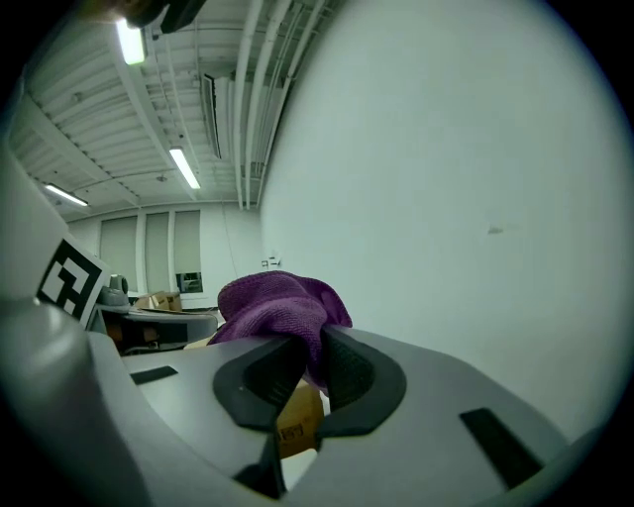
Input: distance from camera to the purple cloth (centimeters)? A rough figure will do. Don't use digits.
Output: nine centimetres
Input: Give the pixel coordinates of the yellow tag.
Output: not visible
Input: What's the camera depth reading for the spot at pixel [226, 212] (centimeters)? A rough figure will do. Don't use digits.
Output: three hundred forty centimetres
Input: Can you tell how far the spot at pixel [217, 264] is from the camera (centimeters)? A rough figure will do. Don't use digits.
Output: three hundred fifteen centimetres
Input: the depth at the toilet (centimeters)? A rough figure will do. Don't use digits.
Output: can't see any toilet
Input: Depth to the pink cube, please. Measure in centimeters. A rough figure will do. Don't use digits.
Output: not visible
